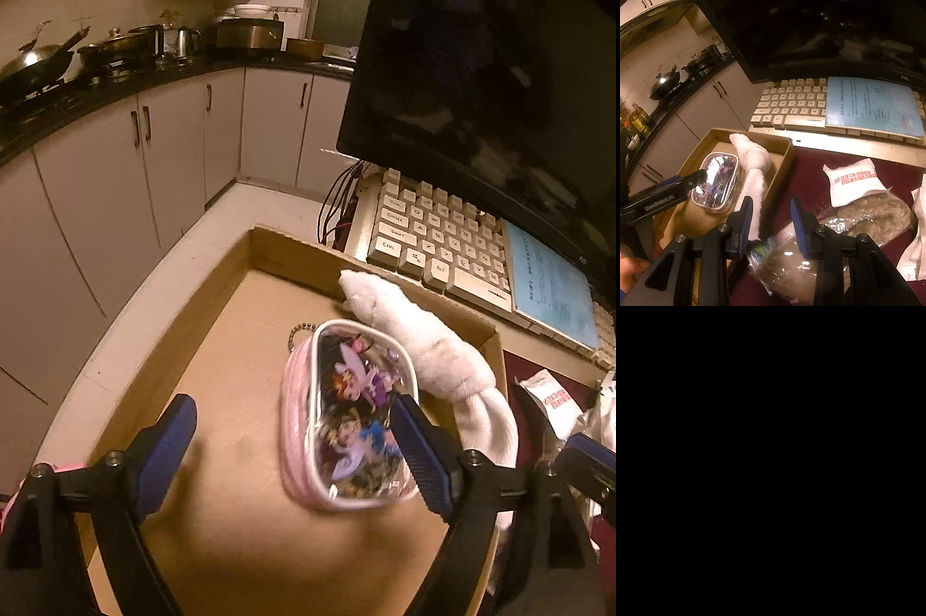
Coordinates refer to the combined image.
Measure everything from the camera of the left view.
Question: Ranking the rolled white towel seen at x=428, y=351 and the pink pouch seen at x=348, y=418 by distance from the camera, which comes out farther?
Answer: the rolled white towel

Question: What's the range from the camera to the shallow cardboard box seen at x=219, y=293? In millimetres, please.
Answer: ~185 mm

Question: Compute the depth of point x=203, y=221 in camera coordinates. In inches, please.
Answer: ~53.7 in

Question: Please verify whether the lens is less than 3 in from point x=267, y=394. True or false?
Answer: false

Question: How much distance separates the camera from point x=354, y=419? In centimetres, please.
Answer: ~13.2 cm

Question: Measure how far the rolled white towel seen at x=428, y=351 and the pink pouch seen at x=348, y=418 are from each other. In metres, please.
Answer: ~0.071 m

